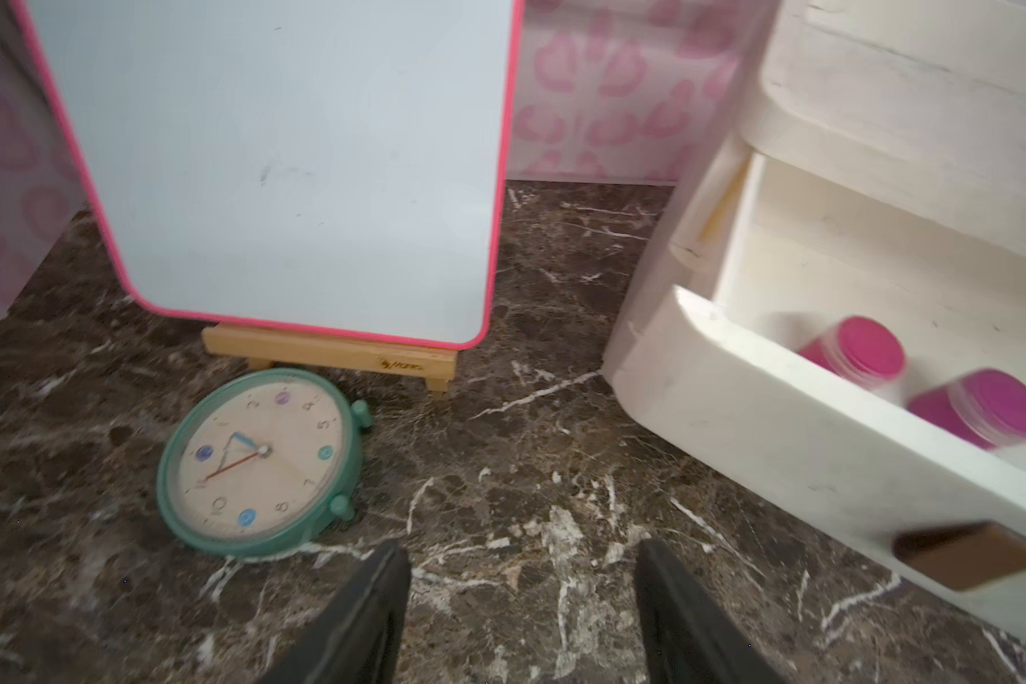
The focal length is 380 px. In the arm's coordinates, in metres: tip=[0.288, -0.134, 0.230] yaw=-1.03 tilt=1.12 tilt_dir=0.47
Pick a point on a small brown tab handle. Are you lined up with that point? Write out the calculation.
Small brown tab handle: pixel (969, 554)
Where the gripper would land if lowered straight down: (480, 615)
Offset right in the image ≈ 0.157 m
Offset up in the image ≈ 0.007 m
Image right, in the arm's axes = (cos(yaw), sin(yaw)) = (cos(-1.03), sin(-1.03)) = (0.515, -0.857)
Image up, in the arm's axes = (-sin(yaw), cos(yaw)) = (0.857, 0.515)
Move = offset right · image right + offset up · image up = 0.157 · (0.515, -0.857) + 0.007 · (0.857, 0.515) = (0.087, -0.131) m
Target = tip + move = (0.288, -0.134) + (0.087, -0.131) = (0.375, -0.265) m
Distance to move = √(0.087² + (-0.131)²) = 0.157 m
Lined up (within 0.02 m)? 0.157 ≥ 0.02, so no
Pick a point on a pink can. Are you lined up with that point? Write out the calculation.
Pink can: pixel (859, 350)
Where the gripper would land if lowered straight down: (480, 615)
Offset right in the image ≈ 0.167 m
Offset up in the image ≈ 0.090 m
Image right, in the arm's axes = (cos(yaw), sin(yaw)) = (cos(-1.03), sin(-1.03)) = (0.515, -0.857)
Image up, in the arm's axes = (-sin(yaw), cos(yaw)) = (0.857, 0.515)
Move = offset right · image right + offset up · image up = 0.167 · (0.515, -0.857) + 0.090 · (0.857, 0.515) = (0.163, -0.097) m
Target = tip + move = (0.288, -0.134) + (0.163, -0.097) = (0.451, -0.231) m
Distance to move = √(0.163² + (-0.097)²) = 0.190 m
Lined up (within 0.02 m)? 0.190 ≥ 0.02, so no
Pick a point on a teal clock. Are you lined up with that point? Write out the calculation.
Teal clock: pixel (263, 457)
Where the gripper would land if lowered straight down: (480, 615)
Offset right in the image ≈ -0.163 m
Offset up in the image ≈ 0.086 m
Image right, in the arm's axes = (cos(yaw), sin(yaw)) = (cos(-1.03), sin(-1.03)) = (0.515, -0.857)
Image up, in the arm's axes = (-sin(yaw), cos(yaw)) = (0.857, 0.515)
Move = offset right · image right + offset up · image up = -0.163 · (0.515, -0.857) + 0.086 · (0.857, 0.515) = (-0.010, 0.184) m
Target = tip + move = (0.288, -0.134) + (-0.010, 0.184) = (0.278, 0.050) m
Distance to move = √((-0.010)² + 0.184²) = 0.184 m
Lined up (within 0.02 m)? 0.184 ≥ 0.02, so no
